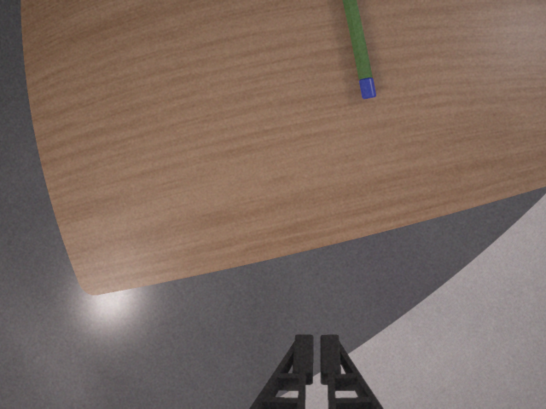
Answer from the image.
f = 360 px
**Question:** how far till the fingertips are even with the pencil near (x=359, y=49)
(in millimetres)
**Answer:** 173 mm

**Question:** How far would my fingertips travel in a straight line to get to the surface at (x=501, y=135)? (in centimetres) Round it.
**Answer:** 25 cm

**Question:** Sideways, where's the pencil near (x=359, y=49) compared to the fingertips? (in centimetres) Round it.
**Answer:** Right 3 cm

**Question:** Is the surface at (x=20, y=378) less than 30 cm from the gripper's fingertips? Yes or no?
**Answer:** No

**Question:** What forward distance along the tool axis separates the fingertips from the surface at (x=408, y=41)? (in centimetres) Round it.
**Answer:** 19 cm

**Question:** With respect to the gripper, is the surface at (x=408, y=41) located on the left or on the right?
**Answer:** Right

